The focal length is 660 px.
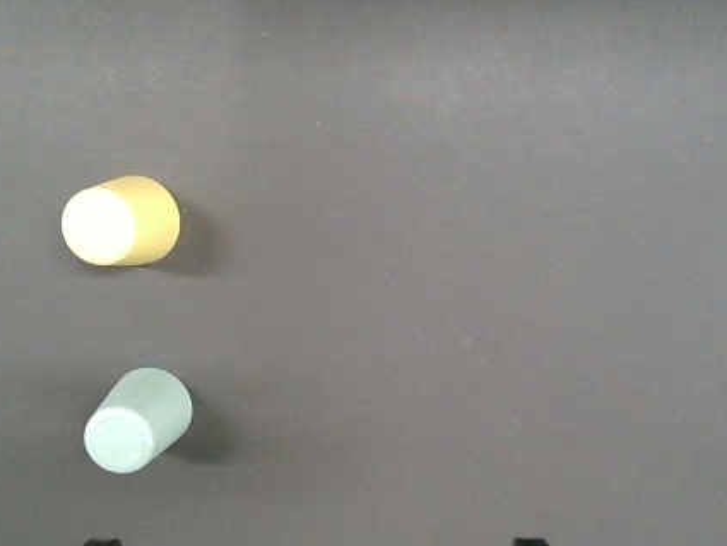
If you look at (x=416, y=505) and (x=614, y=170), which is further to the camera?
(x=416, y=505)

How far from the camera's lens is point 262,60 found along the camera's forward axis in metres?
0.553

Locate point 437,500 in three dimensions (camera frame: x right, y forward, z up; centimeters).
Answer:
(6.9, 60.7, -21.4)

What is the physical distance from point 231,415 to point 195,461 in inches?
2.29

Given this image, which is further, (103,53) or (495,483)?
(495,483)

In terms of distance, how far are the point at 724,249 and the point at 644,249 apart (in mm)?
69

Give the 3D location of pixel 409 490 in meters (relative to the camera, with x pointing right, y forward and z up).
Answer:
(0.043, 0.605, -0.203)

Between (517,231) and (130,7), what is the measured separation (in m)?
0.367

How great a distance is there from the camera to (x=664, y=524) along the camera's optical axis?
611mm

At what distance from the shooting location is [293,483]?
0.604 meters

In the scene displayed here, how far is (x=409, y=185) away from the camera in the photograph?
0.567m

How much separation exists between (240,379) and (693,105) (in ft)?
1.472

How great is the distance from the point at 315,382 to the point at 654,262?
0.313m

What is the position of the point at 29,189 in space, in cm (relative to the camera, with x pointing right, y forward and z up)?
(-28.6, 56.6, 7.1)

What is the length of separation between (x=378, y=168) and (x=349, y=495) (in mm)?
299

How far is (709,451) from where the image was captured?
23.67 inches

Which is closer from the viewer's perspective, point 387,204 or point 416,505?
point 387,204

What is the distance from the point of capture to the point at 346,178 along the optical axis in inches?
22.30

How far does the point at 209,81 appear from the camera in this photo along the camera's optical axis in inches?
21.84

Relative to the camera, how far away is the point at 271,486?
0.605 metres

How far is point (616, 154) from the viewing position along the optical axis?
565mm
